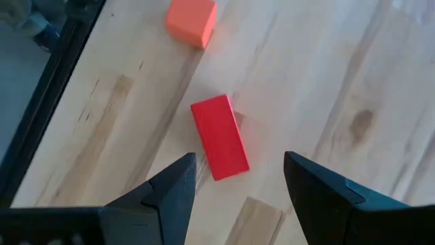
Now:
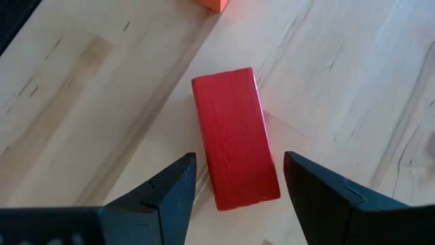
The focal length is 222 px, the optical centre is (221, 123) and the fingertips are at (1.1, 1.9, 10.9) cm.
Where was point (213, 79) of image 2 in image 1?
[203, 104]
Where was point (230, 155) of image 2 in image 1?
[218, 149]
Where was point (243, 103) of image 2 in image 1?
[223, 117]
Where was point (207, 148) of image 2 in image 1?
[204, 146]
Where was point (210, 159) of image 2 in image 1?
[207, 152]
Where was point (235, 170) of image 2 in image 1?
[221, 157]
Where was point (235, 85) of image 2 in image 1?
[217, 108]
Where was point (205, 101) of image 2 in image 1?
[200, 119]
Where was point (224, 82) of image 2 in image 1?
[210, 105]
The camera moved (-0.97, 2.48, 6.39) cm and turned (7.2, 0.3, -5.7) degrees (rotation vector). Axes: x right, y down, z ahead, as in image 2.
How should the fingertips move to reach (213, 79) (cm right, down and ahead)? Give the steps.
Same point in image 1: (203, 104)
Lens distortion: small
Corrected for the turn = (203, 104) rotated by (-7.2, -0.3, 5.7) degrees = (202, 130)
Shift in y = 130 - 79 = 51 px
Pixels from centre = 130 - 123 = 7 px
Depth = (focal length × move down - pixels from centre × move ahead) / shift = (222 × 2.48 - 7 × 6.39) / 51 = (550.56 - 44.73) / 51 = 505.83 / 51 = 9.9 cm
Right of the camera = (x - centre x) × depth / focal length = (213 - 221) × 9.9 / 222 = -0.4 cm
Down from the camera = (y - centre y) × depth / focal length = (79 - 123) × 9.9 / 222 = -2.0 cm
Offset = (right, down, depth) - fingertips = (-0.4, -2.0, 9.9) - (1.1, 1.9, 10.9) = (-1.5, -3.9, -1.0) cm
Would the fingertips close on that exact spot? no
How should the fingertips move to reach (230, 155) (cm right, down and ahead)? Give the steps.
Same point in image 1: (218, 149)
Lens distortion: small
Corrected for the turn = (218, 149) rotated by (-7.2, -0.3, 5.7) degrees = (213, 177)
Shift in y = 177 - 155 = 22 px
Pixels from centre = 177 - 123 = 54 px
Depth = (focal length × move down - pixels from centre × move ahead) / shift = (222 × 2.48 - 54 × 6.39) / 22 = (550.56 - 345.06) / 22 = 205.5 / 22 = 9.3 cm
Right of the camera = (x - centre x) × depth / focal length = (230 - 221) × 9.3 / 222 = 0.4 cm
Down from the camera = (y - centre y) × depth / focal length = (155 - 123) × 9.3 / 222 = 1.3 cm
Offset = (right, down, depth) - fingertips = (0.4, 1.3, 9.3) - (1.1, 1.9, 10.9) = (-0.7, -0.6, -1.6) cm
Would the fingertips close on that exact spot? yes
